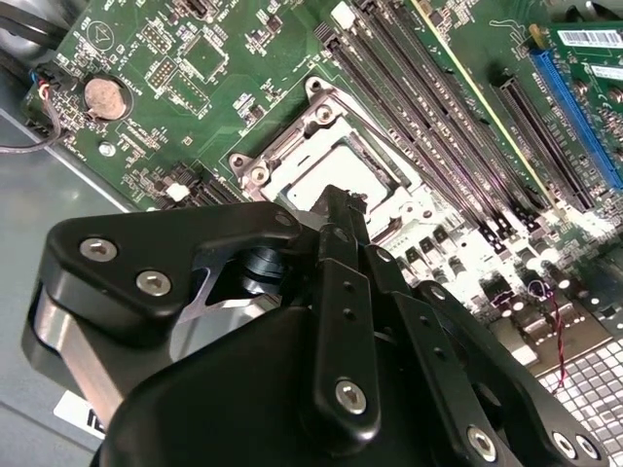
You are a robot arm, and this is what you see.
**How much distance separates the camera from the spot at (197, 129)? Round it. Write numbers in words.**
twenty centimetres

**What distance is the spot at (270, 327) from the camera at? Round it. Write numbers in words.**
eight centimetres

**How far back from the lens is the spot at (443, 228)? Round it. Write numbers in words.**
twenty-two centimetres

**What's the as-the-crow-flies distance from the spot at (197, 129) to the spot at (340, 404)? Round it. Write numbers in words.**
seventeen centimetres

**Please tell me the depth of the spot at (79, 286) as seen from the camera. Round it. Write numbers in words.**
seven centimetres

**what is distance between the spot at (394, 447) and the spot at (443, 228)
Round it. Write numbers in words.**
eighteen centimetres

